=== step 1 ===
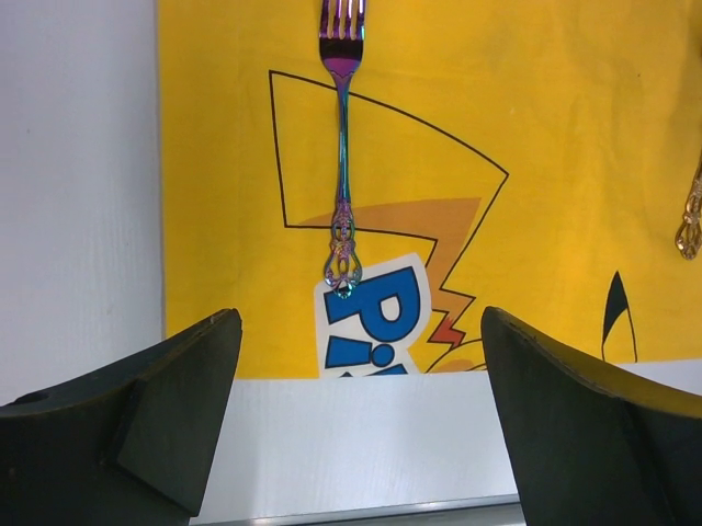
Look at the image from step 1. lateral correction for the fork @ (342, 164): left by 11 millimeters
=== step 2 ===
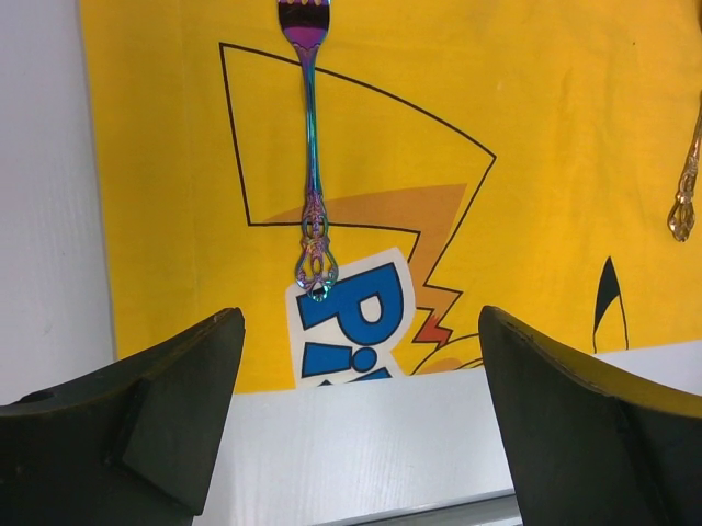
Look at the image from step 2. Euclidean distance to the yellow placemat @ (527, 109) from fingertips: 195 millimeters
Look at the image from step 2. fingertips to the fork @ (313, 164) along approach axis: 113 millimeters
